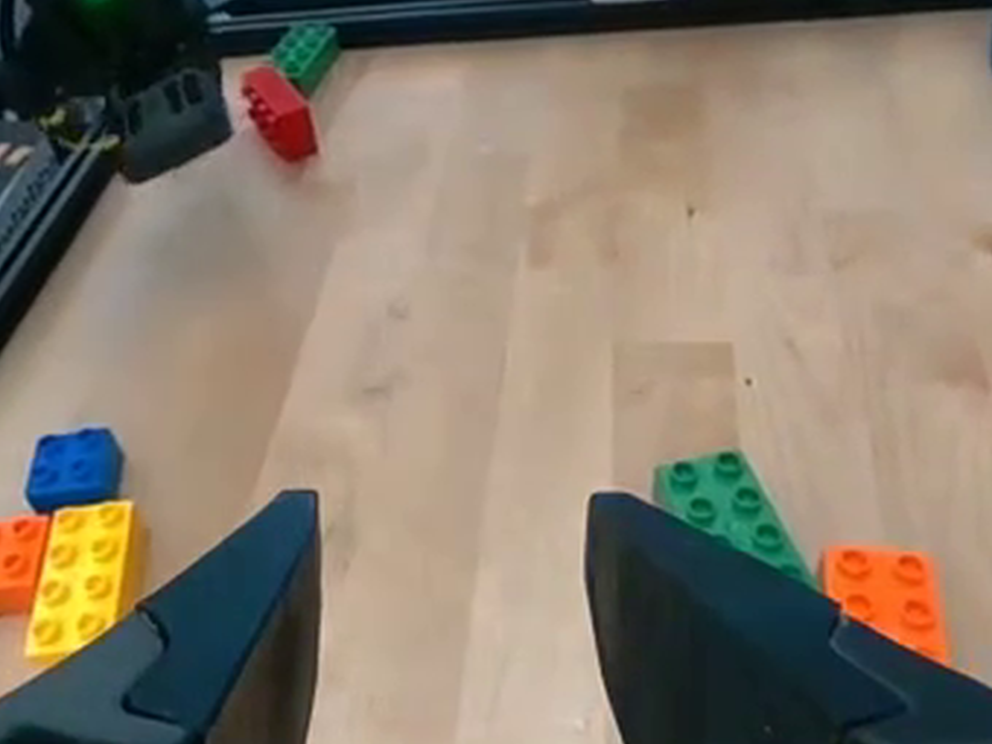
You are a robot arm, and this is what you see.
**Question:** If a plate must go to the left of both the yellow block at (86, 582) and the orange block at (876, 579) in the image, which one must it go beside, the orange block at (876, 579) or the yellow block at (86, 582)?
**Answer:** the yellow block

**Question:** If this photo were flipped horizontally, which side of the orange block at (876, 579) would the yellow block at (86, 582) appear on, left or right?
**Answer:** right

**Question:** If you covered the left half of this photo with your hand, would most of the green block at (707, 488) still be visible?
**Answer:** yes

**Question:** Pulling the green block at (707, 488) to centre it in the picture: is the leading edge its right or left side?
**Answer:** left

